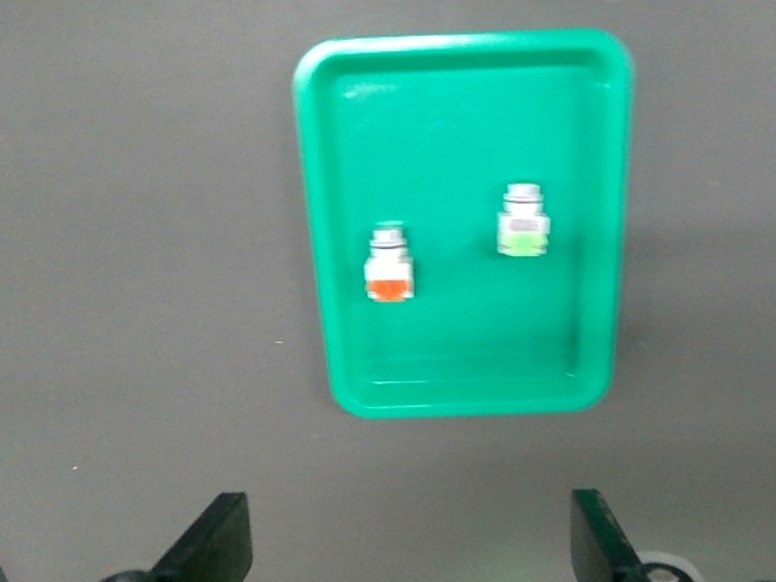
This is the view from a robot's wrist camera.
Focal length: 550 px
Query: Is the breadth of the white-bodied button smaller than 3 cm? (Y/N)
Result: N
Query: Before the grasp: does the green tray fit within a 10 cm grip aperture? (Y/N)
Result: N
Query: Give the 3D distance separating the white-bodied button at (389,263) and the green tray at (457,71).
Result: 16.8 cm
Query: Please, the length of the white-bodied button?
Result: 6.9 cm
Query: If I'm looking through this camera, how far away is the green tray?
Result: 45.0 cm
